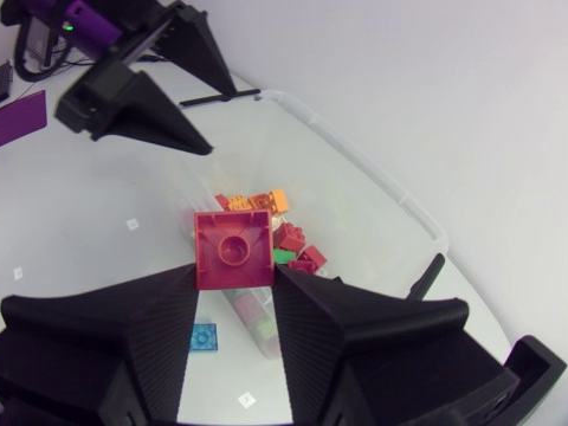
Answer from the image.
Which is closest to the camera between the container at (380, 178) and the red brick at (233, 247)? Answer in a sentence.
The closer one is the red brick.

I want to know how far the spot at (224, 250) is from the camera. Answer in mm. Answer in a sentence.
That's 106 millimeters.

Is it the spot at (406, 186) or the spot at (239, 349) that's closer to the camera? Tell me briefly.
The spot at (239, 349), I think.

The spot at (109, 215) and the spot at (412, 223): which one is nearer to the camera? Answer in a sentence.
That would be the spot at (412, 223).

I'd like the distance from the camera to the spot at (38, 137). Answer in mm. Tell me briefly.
Roughly 383 millimeters.

